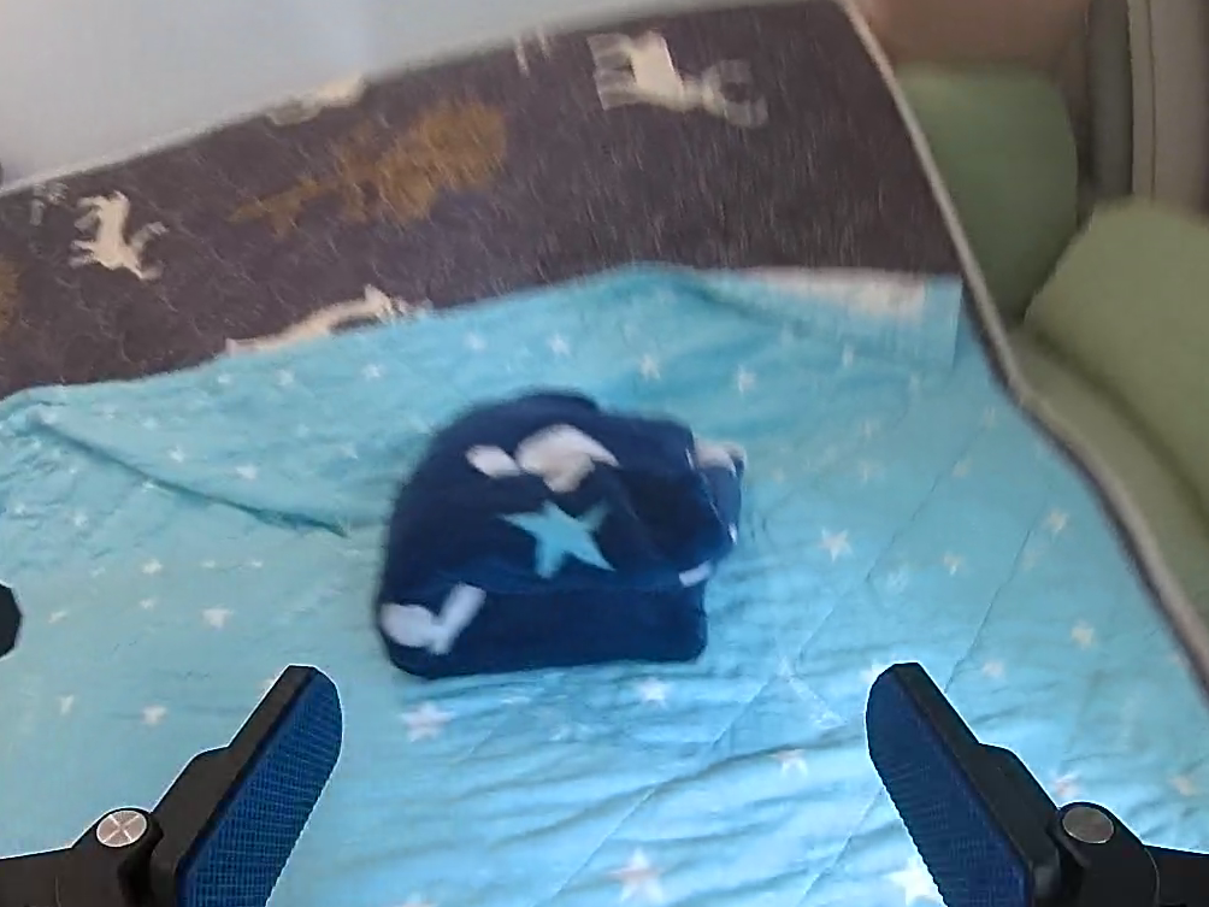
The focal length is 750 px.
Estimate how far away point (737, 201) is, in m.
0.899
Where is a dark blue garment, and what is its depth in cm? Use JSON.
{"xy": [552, 529], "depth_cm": 35.7}
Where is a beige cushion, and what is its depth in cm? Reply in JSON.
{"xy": [939, 7], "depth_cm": 87.3}
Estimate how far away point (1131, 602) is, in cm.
47.5
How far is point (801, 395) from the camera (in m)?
0.771
